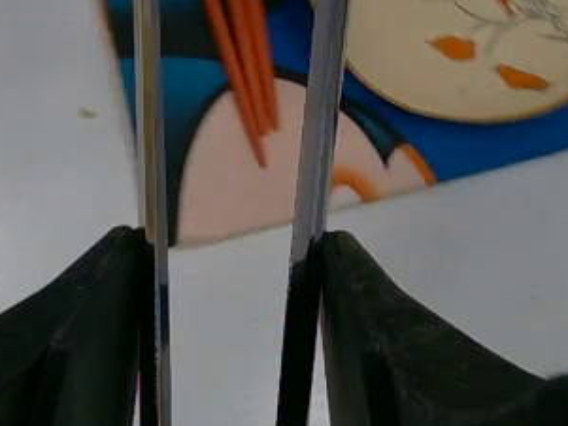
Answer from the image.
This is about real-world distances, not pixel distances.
1. Next, the distance between the point at (x=384, y=310) and the point at (x=282, y=181).
approximately 26.3 cm
2. Quick one: depth of the point at (x=282, y=83)?
approximately 36.4 cm
3. Give the depth of the point at (x=255, y=383) relative to the camera.
approximately 35.4 cm
4. So how far away from us is the point at (x=565, y=317) in this picture?
approximately 40.3 cm
5. which of the point at (x=384, y=310) and the point at (x=529, y=185) does the camera see from farther away
the point at (x=529, y=185)
6. If you stretched a string from the point at (x=142, y=163) straight to the point at (x=565, y=317), how long would it be?
approximately 23.9 cm
7. Measure the straight-line distance from the point at (x=529, y=185) to the point at (x=255, y=383).
approximately 18.1 cm
